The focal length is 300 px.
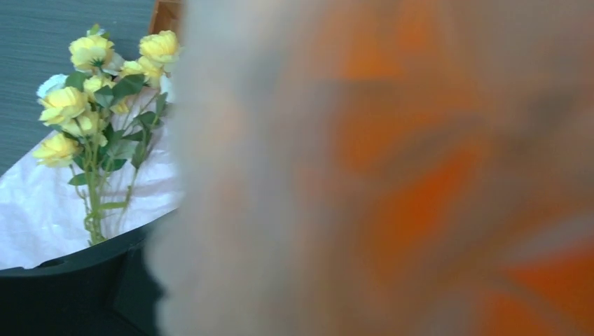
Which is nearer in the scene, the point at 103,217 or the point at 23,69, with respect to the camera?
the point at 103,217

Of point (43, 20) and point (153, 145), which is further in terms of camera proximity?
point (43, 20)

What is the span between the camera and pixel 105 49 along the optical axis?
0.418m

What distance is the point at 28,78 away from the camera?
50.3cm

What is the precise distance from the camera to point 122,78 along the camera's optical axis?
1.433 ft

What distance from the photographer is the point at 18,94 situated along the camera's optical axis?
49.9 cm

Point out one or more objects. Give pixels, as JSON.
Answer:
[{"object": "blurred peach bloom", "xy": [419, 175]}]

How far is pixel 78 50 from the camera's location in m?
0.409

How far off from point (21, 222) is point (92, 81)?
0.245 m

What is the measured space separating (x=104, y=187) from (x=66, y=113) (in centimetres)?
12.2

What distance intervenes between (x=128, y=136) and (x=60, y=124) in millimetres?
104

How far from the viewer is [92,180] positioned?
458 millimetres

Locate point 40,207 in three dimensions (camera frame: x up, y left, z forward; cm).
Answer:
(-5.5, 38.9, 46.1)

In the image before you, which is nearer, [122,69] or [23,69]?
[122,69]

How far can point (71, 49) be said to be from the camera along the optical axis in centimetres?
41.4

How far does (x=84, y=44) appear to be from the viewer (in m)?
0.409

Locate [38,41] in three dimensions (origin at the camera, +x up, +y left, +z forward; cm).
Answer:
(22.3, 43.5, 51.2)

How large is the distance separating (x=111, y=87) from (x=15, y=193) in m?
0.223
